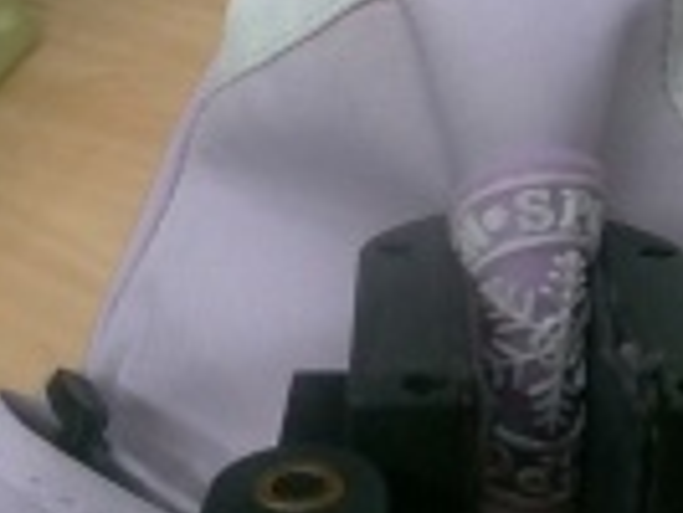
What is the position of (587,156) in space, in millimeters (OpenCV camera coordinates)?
(22, -9, 98)

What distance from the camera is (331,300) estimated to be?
12.6 centimetres

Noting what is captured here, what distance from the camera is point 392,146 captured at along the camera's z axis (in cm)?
11.2

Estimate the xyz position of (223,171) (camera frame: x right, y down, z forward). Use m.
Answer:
(-0.013, -0.010, 0.127)

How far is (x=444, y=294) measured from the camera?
0.09 meters

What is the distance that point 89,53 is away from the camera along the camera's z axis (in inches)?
17.00

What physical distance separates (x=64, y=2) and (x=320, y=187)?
0.36 m

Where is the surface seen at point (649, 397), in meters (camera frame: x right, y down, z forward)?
(0.021, 0.010, 0.076)

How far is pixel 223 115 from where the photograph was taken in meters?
0.12

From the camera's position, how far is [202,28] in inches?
16.93

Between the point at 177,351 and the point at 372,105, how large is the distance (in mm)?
45

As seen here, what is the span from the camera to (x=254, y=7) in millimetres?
120

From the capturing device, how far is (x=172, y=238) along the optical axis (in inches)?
5.33

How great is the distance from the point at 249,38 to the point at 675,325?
58 mm

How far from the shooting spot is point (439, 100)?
4.00 inches
